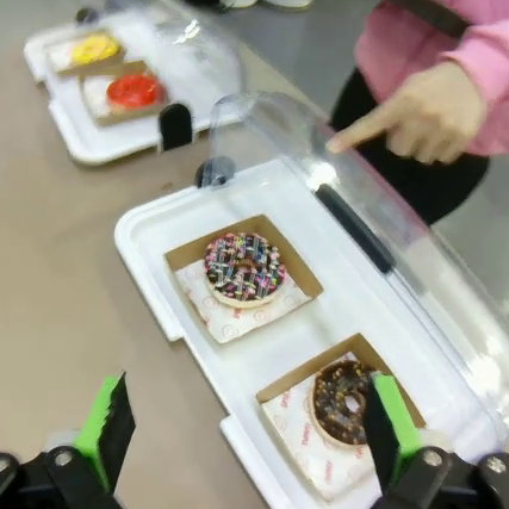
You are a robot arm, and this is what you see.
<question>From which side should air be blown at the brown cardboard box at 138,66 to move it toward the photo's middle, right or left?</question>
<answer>Left</answer>
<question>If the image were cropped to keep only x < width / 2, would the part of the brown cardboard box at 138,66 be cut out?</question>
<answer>No</answer>
